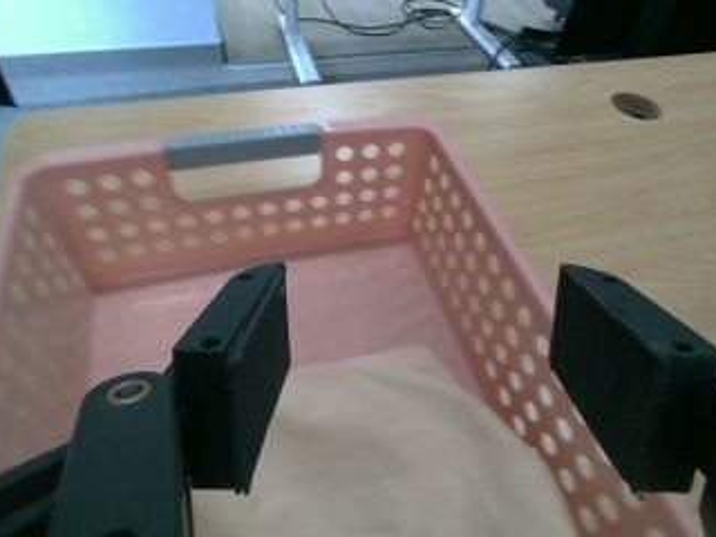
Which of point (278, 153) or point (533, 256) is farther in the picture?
point (533, 256)

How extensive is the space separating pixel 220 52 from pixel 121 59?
29.2cm

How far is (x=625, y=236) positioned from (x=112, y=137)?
385mm

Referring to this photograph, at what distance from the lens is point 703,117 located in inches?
17.85

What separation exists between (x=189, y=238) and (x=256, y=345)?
0.687 ft

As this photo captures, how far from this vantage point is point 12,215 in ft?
0.663

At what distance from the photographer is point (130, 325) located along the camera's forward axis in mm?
260

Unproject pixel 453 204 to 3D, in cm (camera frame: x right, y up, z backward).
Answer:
(5.0, 3.3, -25.1)

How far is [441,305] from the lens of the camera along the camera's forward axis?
281 millimetres

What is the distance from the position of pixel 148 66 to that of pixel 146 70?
0.62 inches

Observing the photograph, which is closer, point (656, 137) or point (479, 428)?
point (479, 428)

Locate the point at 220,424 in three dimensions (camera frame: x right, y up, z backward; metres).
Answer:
(-0.020, -0.023, -0.071)

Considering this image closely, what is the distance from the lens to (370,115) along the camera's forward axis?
0.414 metres

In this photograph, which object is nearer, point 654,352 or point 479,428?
point 654,352

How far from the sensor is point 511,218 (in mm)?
343

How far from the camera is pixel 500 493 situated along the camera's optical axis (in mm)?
185

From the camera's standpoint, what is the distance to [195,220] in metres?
0.266

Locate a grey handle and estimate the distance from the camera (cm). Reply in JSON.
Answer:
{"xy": [245, 146], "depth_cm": 24.7}
